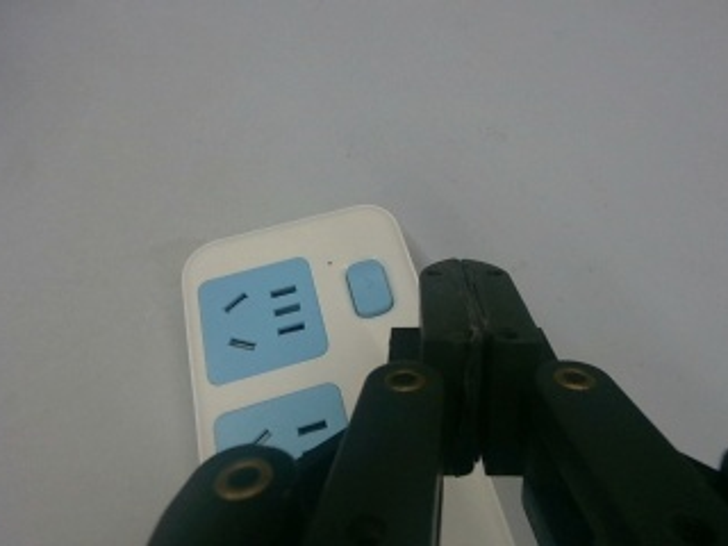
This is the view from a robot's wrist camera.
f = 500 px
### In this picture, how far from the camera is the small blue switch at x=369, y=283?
about 14.7 centimeters

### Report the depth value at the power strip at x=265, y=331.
about 14.2 centimeters

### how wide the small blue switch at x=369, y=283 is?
about 1.1 centimeters

